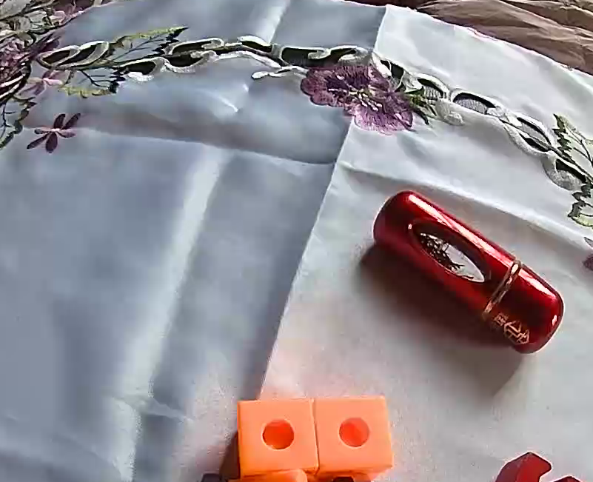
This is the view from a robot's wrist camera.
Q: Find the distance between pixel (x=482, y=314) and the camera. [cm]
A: ~14.4 centimeters
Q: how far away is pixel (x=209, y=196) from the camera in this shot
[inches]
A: ~7.0 inches
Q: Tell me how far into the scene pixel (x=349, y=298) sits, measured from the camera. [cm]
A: ~15.3 centimeters
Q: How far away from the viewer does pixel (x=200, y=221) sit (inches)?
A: ~6.6 inches
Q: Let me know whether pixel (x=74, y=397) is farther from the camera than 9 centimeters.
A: yep
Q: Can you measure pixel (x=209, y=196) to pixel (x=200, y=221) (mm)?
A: ~13 millimeters
